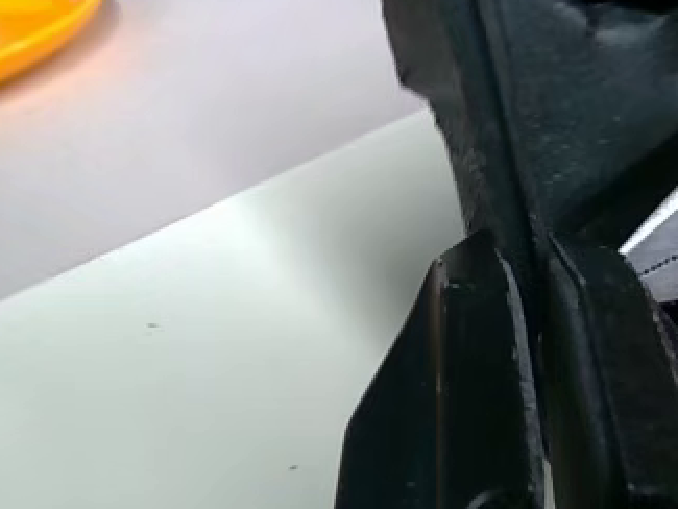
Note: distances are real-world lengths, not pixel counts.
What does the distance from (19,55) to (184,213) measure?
0.134 m

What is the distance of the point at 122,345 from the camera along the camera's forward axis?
18.5 cm

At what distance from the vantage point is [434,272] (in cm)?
8.6

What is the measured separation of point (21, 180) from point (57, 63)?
0.311ft

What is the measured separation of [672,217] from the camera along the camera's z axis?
0.325ft

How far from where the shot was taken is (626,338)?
71 millimetres

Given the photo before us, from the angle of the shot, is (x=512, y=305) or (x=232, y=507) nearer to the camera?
(x=512, y=305)

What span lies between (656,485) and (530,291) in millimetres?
35

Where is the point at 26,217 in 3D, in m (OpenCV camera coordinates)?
(-0.087, -0.011, 0.245)

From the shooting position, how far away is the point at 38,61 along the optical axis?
0.344 meters

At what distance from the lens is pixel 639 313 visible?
0.075 meters

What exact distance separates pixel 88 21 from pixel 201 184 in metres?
0.177

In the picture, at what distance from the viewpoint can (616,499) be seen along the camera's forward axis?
5.9 centimetres

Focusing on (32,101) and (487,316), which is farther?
(32,101)

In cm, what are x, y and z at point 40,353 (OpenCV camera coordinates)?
(-6.4, 2.1, 19.1)

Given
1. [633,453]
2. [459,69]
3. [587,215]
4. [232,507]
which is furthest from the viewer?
[232,507]

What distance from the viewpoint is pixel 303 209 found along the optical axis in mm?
213

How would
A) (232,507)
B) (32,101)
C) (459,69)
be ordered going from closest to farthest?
(459,69)
(232,507)
(32,101)

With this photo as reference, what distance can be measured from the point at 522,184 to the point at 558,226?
0.053 ft

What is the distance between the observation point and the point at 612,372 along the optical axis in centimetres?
6.7

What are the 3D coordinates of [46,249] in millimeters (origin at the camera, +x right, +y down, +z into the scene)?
(-76, -2, 228)

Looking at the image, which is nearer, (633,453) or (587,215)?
(633,453)
